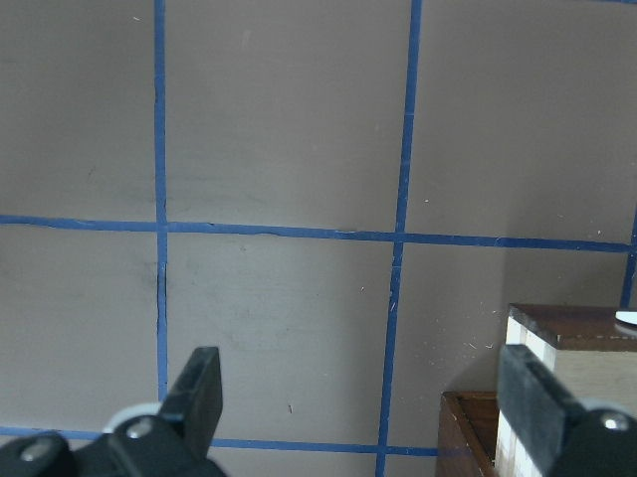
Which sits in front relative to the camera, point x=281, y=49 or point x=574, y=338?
point x=574, y=338
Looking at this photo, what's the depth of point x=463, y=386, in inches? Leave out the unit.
20
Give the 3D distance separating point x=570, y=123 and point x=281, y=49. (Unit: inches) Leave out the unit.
11
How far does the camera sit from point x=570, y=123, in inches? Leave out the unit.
18
